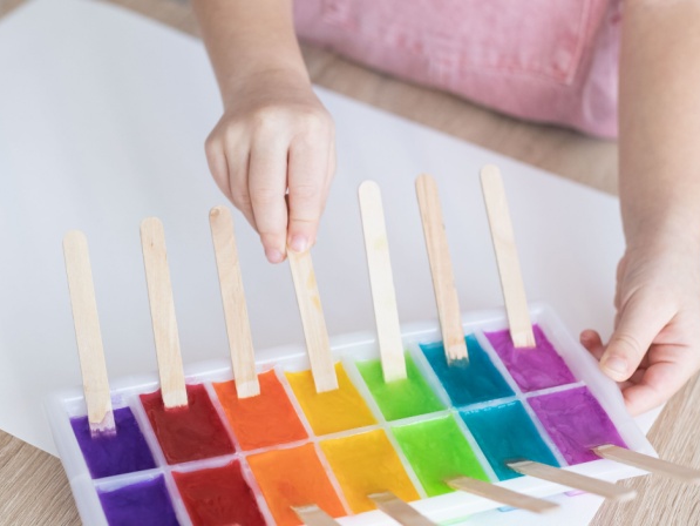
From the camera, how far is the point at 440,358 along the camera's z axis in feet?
2.10

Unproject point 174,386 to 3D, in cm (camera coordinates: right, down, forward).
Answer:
(-10, 7, 57)

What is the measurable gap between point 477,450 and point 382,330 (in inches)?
3.7

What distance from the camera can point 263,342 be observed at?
2.29 ft

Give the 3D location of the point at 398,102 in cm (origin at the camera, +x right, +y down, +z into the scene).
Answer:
(4, -15, 94)

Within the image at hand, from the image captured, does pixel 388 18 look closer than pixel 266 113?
No

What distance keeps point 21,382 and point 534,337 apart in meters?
0.34

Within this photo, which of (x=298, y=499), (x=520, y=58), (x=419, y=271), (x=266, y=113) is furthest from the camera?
(x=520, y=58)

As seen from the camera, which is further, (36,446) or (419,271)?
(419,271)

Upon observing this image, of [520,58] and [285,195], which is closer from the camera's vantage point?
[285,195]

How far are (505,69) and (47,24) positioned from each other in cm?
44

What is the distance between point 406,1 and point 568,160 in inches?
8.6

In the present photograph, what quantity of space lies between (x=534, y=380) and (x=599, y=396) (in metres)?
0.04

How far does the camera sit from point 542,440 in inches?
23.3

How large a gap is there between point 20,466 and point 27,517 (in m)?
0.04

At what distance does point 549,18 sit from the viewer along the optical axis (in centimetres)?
93

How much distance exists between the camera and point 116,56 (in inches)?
36.7

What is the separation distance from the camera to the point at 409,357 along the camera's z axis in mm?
639

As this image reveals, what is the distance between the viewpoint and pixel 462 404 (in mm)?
607

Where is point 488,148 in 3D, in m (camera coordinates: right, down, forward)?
(0.12, -0.10, 0.91)

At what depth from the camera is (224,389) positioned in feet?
1.94

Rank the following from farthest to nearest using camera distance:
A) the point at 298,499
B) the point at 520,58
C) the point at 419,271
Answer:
1. the point at 520,58
2. the point at 419,271
3. the point at 298,499

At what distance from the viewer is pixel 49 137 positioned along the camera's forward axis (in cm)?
84
